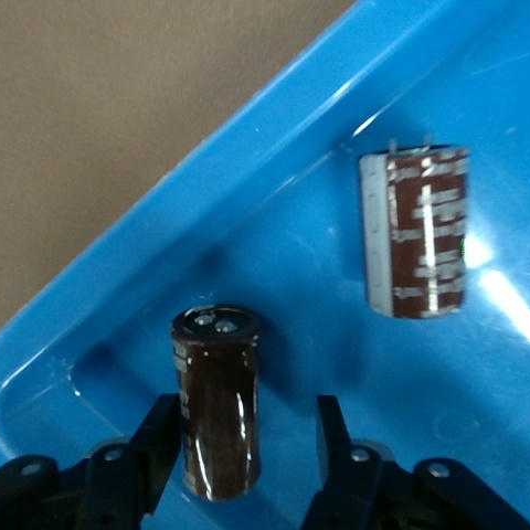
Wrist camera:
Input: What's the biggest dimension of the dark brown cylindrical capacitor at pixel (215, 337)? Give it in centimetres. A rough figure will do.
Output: 6 centimetres.
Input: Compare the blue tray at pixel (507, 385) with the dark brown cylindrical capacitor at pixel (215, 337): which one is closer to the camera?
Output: The dark brown cylindrical capacitor.
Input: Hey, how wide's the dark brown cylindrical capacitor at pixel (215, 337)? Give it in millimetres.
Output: 24 millimetres.
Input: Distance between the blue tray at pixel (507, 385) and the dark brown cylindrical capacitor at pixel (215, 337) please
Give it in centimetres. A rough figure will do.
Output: 11 centimetres.
